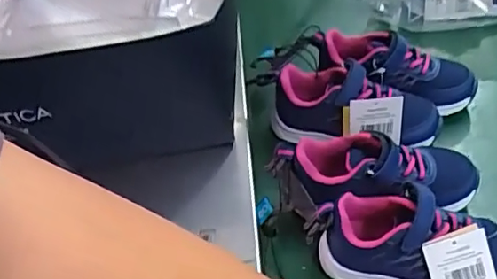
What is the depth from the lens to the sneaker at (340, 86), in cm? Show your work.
Edges: (273, 111), (440, 116)
True span across the line of sight ≈ 16.6 cm
Span in the image = √((440 − 273)² + (116 − 111)²) = 167 px
Focal length ≈ 570 px
Depth = focal length × true span / span in the image = 570 × 16.6 / 167 = 56.7 cm
